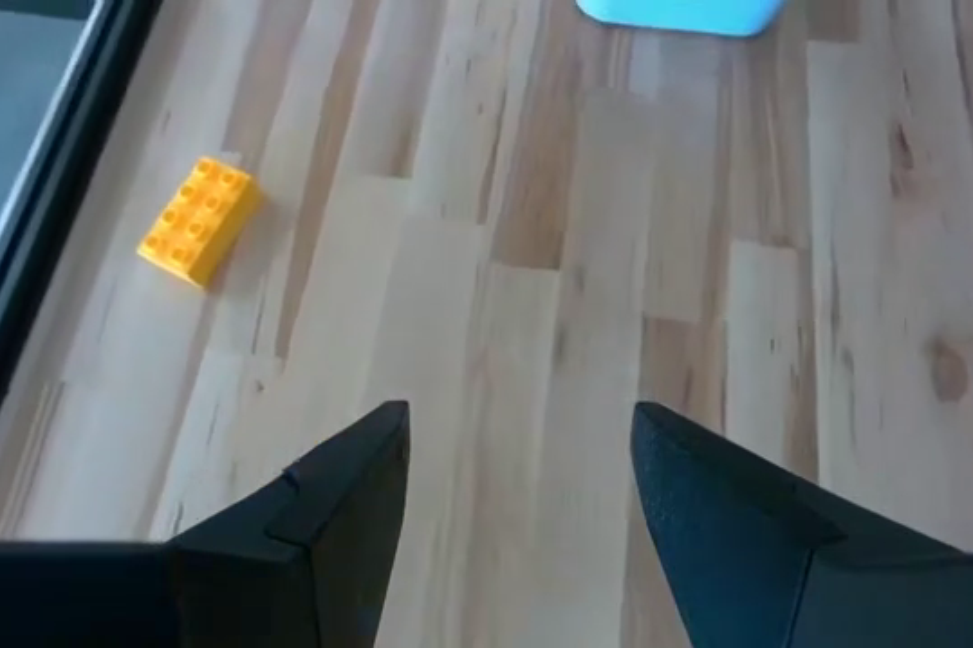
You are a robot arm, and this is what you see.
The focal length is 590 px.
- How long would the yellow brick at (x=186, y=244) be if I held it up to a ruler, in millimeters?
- ~64 mm
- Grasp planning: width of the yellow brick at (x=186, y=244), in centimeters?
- ~3.6 cm
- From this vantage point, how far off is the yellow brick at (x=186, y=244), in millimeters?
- ~299 mm
